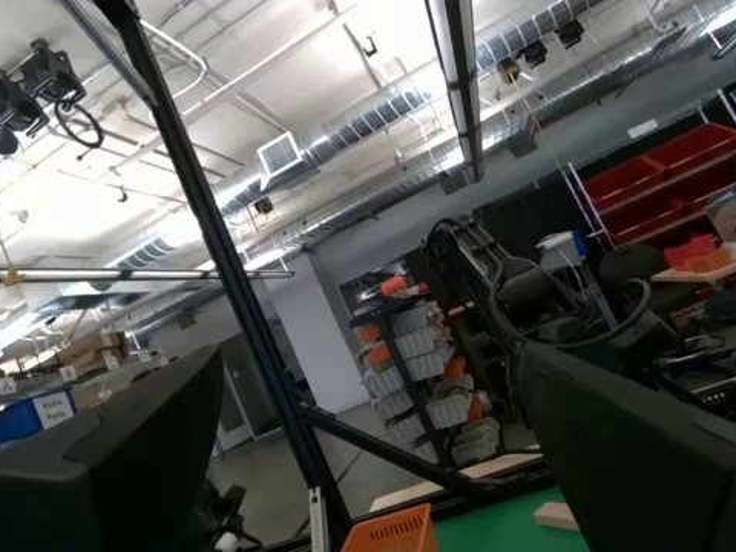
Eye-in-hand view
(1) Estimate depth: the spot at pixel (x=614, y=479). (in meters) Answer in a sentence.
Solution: Measured from the camera, the spot at pixel (x=614, y=479) is 0.08 meters away.
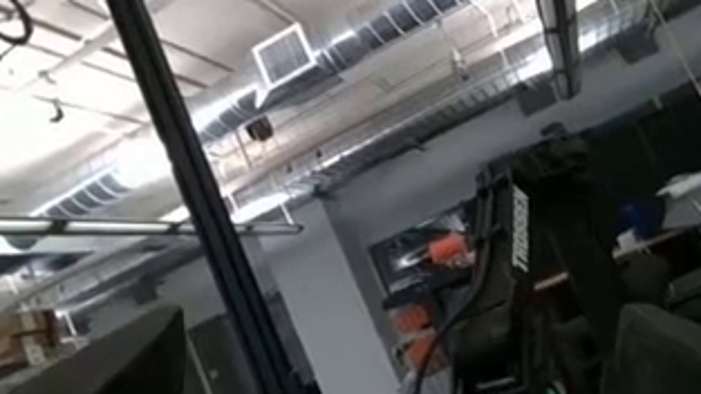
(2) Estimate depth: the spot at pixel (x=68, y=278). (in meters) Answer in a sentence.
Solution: Measured from the camera, the spot at pixel (x=68, y=278) is 4.56 meters away.
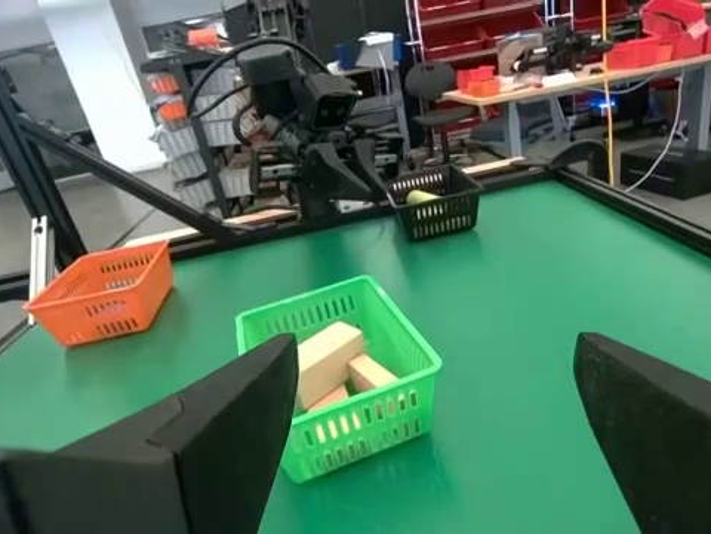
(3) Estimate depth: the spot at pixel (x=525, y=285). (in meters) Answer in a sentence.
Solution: Measured from the camera, the spot at pixel (x=525, y=285) is 0.43 meters away.
